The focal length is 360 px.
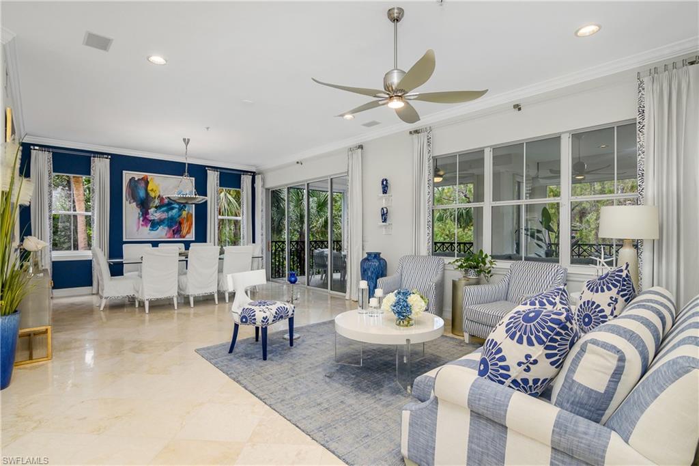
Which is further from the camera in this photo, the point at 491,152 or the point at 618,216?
the point at 491,152

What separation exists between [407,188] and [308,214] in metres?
2.78

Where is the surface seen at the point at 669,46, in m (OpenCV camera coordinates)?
(2.75, -1.60, 3.12)

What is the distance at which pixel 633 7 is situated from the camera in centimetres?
260

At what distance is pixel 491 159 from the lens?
4.73 m

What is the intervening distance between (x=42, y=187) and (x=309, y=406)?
264 inches

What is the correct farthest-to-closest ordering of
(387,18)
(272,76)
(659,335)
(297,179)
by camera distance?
1. (297,179)
2. (272,76)
3. (387,18)
4. (659,335)

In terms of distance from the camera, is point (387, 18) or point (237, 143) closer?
point (387, 18)

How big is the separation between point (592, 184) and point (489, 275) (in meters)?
1.47

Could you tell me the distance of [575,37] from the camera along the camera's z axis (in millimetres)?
3010

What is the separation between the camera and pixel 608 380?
4.02 ft

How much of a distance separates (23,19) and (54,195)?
4958mm

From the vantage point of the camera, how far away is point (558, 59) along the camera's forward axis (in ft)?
11.1

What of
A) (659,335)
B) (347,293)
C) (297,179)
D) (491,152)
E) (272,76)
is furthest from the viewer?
(297,179)

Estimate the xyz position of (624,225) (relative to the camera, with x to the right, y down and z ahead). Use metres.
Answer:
(2.32, -0.07, 3.05)

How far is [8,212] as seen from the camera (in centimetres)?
259

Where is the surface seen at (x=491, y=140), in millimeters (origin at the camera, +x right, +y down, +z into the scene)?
(1811, -1182, 4633)

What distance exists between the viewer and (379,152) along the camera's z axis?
5.98 meters

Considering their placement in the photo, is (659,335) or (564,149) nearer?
(659,335)

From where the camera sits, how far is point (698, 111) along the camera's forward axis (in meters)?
3.10

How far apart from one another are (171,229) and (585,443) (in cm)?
813

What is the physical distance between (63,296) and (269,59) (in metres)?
6.18

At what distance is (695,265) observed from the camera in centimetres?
312
